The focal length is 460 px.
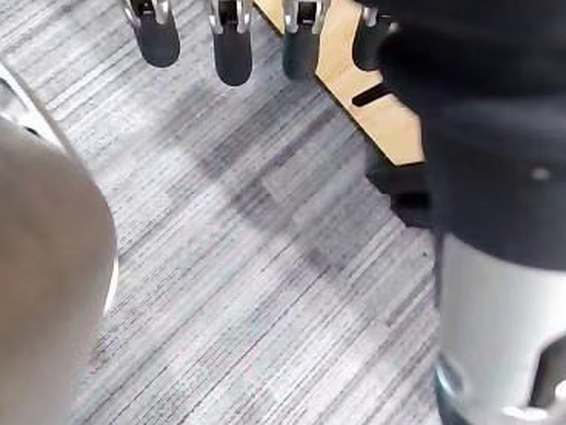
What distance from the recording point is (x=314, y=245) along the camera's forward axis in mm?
601

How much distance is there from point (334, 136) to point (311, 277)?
0.619ft

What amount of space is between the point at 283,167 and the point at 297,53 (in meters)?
0.42

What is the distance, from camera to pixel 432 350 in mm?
633

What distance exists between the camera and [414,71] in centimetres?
6.3

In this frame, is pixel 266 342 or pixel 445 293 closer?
pixel 445 293

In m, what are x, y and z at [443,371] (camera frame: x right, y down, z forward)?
(0.033, 0.033, 0.099)

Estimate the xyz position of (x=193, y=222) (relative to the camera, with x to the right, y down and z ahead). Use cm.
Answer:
(-11.0, 1.1, 56.7)

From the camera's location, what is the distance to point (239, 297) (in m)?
0.58

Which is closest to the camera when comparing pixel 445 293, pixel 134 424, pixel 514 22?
pixel 514 22

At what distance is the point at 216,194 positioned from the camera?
1.885 feet

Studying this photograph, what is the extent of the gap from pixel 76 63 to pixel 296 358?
446mm

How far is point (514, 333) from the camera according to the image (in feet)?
0.25

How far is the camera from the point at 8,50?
0.52m

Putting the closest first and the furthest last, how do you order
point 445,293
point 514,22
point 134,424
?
point 514,22 < point 445,293 < point 134,424

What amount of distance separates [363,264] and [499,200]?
56.1cm

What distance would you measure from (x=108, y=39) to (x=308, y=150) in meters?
0.28

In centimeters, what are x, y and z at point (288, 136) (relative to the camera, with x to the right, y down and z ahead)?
(0.7, -10.1, 59.9)

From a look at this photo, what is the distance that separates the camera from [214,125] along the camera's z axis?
577 millimetres

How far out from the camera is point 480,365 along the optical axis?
0.284ft

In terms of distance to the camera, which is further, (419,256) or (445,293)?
(419,256)

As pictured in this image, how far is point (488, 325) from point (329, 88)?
1.849 feet

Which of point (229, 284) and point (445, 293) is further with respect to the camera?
point (229, 284)
